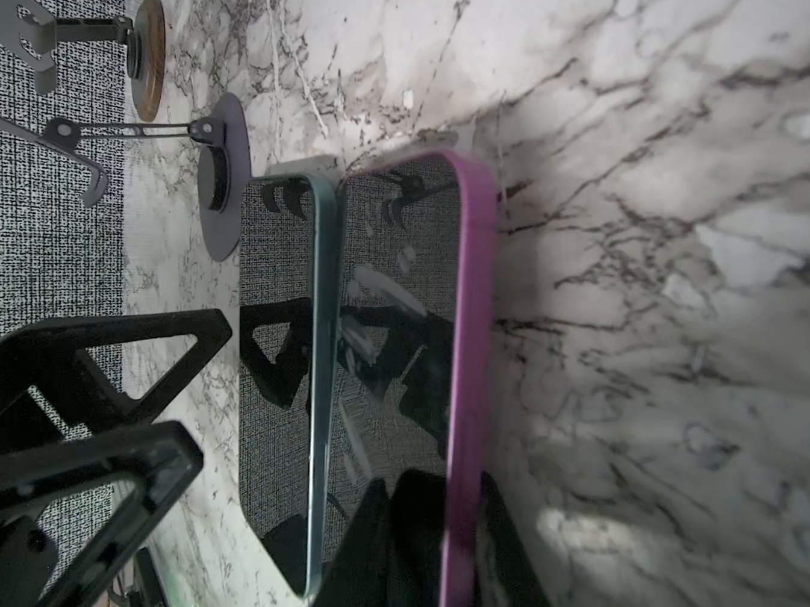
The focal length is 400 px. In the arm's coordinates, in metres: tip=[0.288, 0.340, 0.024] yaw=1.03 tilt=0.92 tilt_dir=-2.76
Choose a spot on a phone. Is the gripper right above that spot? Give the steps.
Phone: at (288, 268)
Spot straight below the gripper: (421, 502)
Gap right in the image: about -0.071 m
Gap up in the image: about 0.054 m
Image right, in the arm's axes = (cos(yaw), sin(yaw)) = (cos(1.03), sin(1.03)) = (0.515, 0.857)
Image up, in the arm's axes = (-sin(yaw), cos(yaw)) = (-0.857, 0.515)
Move = gap right * image right + gap up * image up = -0.071 * (0.515, 0.857) + 0.054 * (-0.857, 0.515) = (-0.083, -0.033) m
Target = tip + move = (0.288, 0.340) + (-0.083, -0.033) = (0.205, 0.307) m
Distance to move = sqrt((-0.083)^2 + (-0.033)^2) = 0.089 m
Lined up (within 0.02 m)? 0.089 >= 0.02, so no
